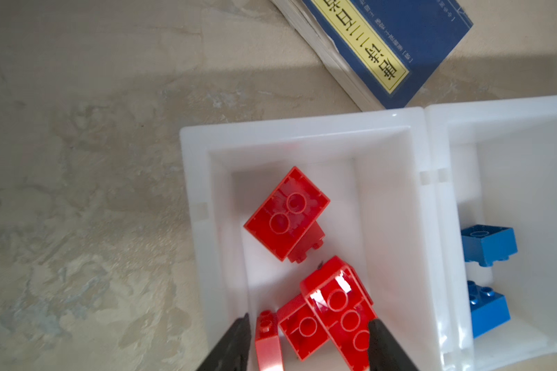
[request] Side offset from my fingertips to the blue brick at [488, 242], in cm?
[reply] Approximately 13.8 cm right.
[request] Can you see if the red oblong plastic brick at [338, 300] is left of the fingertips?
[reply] No
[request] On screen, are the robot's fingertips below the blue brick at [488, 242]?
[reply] Yes.
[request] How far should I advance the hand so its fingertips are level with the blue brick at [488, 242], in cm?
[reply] 8.3 cm from the fingertips.
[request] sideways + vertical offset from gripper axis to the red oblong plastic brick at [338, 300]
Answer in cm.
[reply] Go 1.8 cm right and 2.9 cm down.
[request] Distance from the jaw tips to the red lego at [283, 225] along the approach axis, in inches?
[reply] It's 2.4 in.
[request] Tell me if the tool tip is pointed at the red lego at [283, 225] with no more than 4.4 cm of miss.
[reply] Yes
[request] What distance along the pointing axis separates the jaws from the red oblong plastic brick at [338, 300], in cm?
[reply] Something like 4.3 cm.
